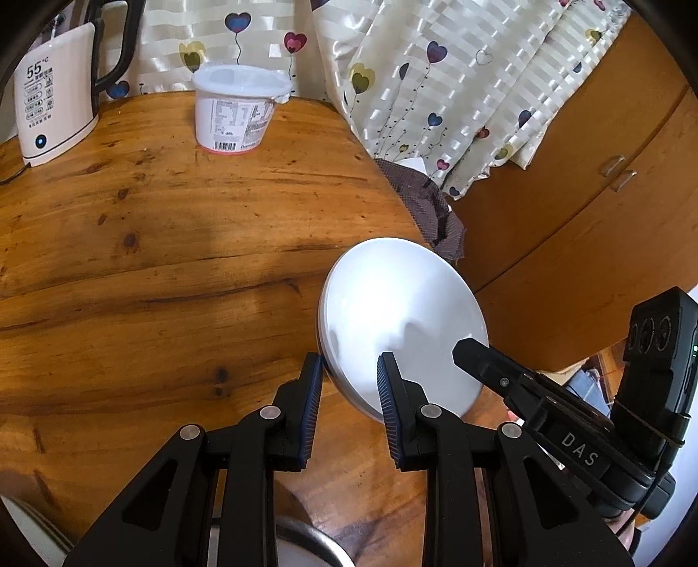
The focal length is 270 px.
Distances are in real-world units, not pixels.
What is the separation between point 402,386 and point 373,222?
9.30 inches

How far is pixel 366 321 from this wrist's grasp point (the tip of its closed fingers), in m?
0.04

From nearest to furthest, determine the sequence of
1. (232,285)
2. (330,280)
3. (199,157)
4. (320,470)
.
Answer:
(330,280) → (320,470) → (232,285) → (199,157)

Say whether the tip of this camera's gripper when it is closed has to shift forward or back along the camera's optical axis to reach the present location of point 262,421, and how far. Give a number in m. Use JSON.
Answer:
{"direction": "back", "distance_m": 0.056}

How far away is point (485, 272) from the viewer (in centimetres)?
87.0

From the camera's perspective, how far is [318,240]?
0.822ft

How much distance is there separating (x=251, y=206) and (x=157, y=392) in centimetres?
18.4

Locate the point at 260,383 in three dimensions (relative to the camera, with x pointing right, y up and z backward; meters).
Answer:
(-0.059, -0.062, -0.168)

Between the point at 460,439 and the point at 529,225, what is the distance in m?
0.88

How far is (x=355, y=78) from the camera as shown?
0.45m

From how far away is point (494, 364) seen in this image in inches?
5.03

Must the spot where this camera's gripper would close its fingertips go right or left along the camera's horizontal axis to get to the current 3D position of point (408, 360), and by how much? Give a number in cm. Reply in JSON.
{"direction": "right", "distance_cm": 4.0}

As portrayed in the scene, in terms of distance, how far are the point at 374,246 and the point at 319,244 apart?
0.11m

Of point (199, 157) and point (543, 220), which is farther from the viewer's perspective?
point (543, 220)

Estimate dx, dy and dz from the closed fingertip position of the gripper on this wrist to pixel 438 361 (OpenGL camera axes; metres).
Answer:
(0.061, -0.011, -0.036)

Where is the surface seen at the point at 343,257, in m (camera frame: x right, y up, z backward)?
(-0.002, 0.019, -0.139)

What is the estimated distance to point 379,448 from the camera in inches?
6.97

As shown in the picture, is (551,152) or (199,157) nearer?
(199,157)

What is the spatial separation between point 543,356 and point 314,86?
102.4cm

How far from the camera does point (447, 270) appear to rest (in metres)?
0.17

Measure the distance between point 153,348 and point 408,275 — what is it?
0.591 ft

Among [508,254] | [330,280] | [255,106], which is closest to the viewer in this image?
[330,280]

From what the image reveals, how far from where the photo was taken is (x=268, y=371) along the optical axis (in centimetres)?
17.5

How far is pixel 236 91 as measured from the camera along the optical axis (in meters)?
0.19

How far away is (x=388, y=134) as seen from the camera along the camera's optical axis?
667 mm

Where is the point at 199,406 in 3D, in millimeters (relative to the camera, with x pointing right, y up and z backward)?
(-95, -73, -142)
